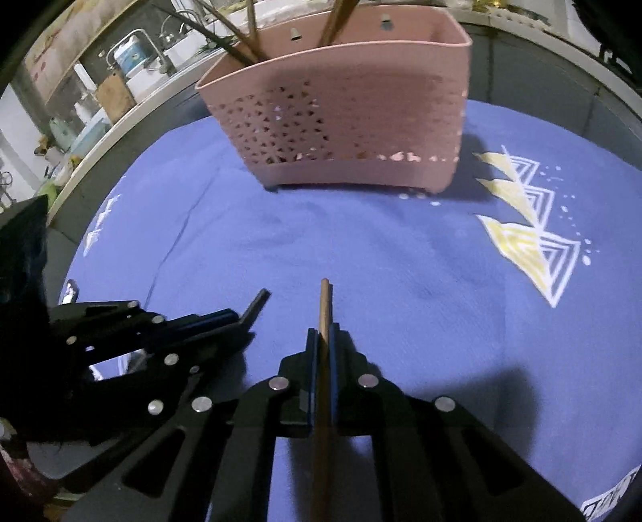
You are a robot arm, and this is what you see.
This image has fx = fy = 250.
[request] the depth at the spot at (220,308)? Roughly is fine. Tell me briefly.
[reply] 15 cm.
[request] Find the distance between the spot at (464,240) and the camera. Roughly is fine. Tell me briefly.
[reply] Maybe 13 cm.
[request] Under 5 cm from the camera, the spot at (295,93)?
[reply] No
[request] What is the distance between the camera and the spot at (220,383)? Roughly is fine. Tell me briefly.
[reply] 13 cm.
[request] Looking at this photo, what's the depth of the spot at (534,243)? Roughly is fine. Tell me briefly.
[reply] I'd estimate 12 cm.
